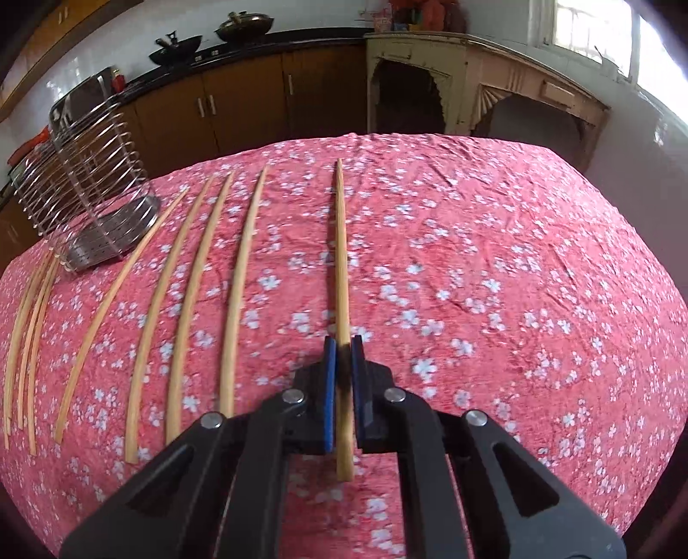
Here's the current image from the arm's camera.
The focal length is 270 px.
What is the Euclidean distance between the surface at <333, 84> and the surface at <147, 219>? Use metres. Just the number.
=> 1.174
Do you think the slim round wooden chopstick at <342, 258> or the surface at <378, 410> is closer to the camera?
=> surface at <378, 410>
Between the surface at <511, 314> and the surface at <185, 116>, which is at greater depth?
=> surface at <185, 116>
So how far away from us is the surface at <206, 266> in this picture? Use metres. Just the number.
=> 0.161
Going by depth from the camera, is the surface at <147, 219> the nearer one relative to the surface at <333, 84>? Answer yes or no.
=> yes
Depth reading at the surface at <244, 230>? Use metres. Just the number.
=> 0.178
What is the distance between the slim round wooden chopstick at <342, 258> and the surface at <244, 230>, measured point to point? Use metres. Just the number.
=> 0.077
